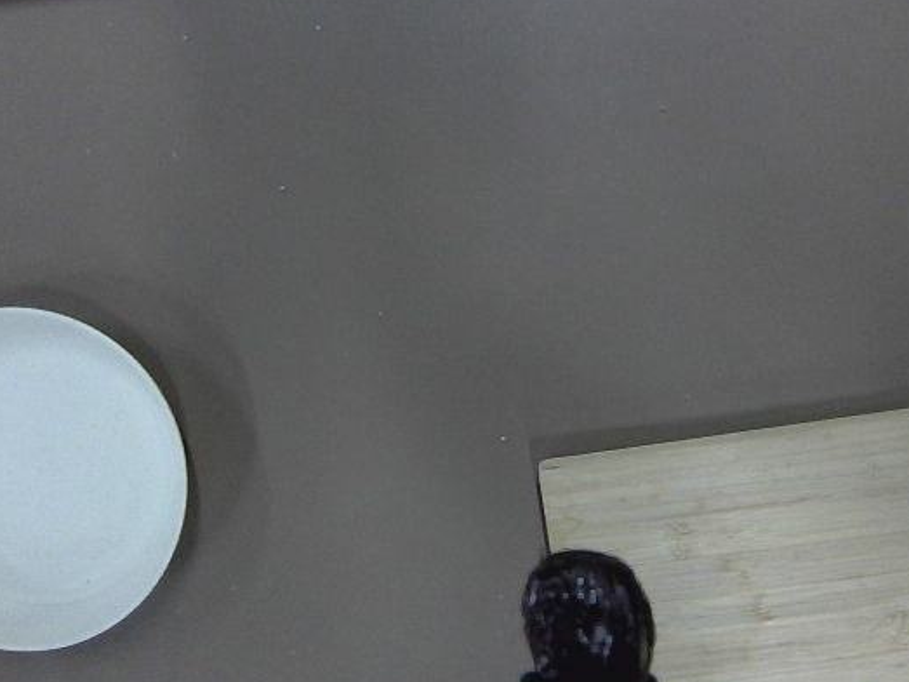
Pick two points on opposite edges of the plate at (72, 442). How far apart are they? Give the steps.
Real span ≈ 18.5 cm
Edges: (74, 320), (74, 642)
Span in pixels = 642 − 320 = 322 px
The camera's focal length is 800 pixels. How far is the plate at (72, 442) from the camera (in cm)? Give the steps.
Distance from the camera = focal length × real span ÷ span in pixels = 800 × 18.5 ÷ 322 = 46.0 cm
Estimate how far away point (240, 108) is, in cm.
46.7
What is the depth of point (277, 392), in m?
0.471
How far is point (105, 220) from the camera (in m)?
0.472
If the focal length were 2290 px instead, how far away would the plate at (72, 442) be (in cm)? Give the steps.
Distance from the camera = focal length × real span ÷ span in pixels = 2290 × 18.5 ÷ 322 = 131.6 cm
